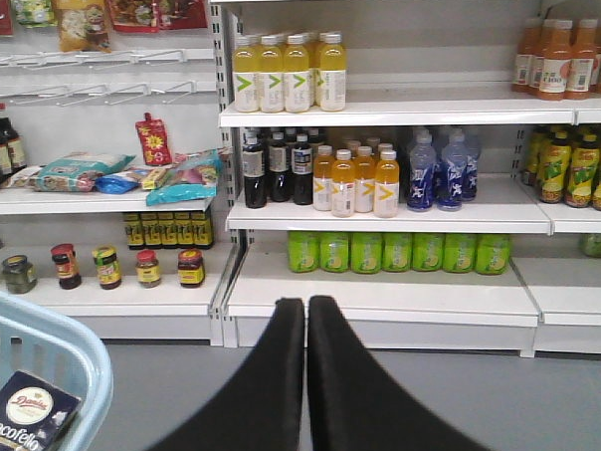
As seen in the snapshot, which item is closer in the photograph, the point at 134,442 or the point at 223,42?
the point at 134,442

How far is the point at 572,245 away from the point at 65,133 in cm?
174.4

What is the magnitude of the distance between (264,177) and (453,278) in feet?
2.205

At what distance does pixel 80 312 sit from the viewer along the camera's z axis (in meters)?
1.496

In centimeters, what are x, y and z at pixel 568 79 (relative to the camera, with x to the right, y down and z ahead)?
(70.0, -38.3, 127.9)

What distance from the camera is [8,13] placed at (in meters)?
1.495

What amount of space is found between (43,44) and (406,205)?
1.240m

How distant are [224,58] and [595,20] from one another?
40.60 inches

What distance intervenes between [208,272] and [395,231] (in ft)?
2.084

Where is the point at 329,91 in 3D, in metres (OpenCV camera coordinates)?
(0.075, -0.346, 1.253)

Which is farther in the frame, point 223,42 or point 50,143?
point 50,143

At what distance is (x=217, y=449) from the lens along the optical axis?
61 millimetres

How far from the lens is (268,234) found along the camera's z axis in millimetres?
1750

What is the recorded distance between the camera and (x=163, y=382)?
142.2 centimetres

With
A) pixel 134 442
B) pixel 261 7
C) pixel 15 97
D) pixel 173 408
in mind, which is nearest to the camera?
pixel 134 442

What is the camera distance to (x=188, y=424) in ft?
0.220

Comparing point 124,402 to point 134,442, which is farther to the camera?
point 124,402

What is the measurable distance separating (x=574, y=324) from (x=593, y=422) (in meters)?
0.254

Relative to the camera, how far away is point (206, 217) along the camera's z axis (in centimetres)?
169.3

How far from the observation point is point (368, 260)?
61.23 inches

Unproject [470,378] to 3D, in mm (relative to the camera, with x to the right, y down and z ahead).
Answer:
(473, 428, 1393)

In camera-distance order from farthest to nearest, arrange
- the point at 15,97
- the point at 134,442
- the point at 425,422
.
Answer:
the point at 15,97, the point at 134,442, the point at 425,422

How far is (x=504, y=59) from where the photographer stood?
4.838 ft
